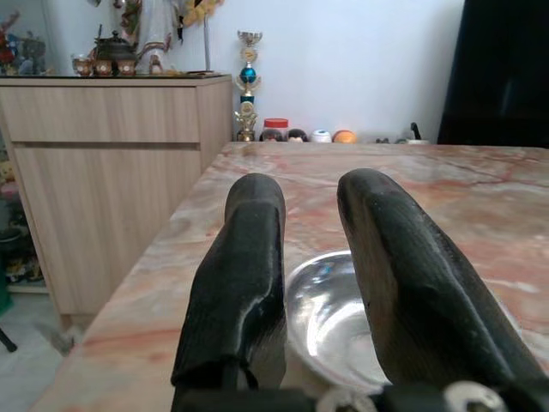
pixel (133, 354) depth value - 248 mm.
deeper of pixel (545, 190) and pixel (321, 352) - Pixel (545, 190).
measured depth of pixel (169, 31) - 1162 mm.
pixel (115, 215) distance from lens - 1038 mm.
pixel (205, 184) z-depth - 608 mm.
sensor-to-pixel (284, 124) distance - 1297 mm.
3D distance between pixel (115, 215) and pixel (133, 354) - 878 mm.
